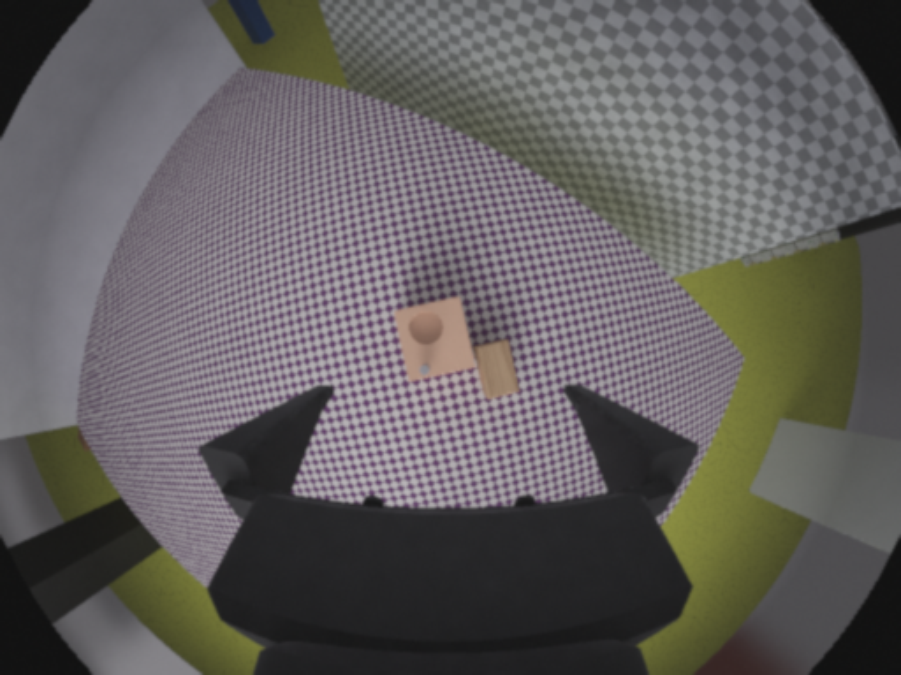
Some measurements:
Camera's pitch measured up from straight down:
2 deg
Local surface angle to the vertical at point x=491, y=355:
90 deg
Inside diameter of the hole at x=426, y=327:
3 cm
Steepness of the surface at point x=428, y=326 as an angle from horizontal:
1 deg
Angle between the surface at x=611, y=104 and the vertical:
0 deg
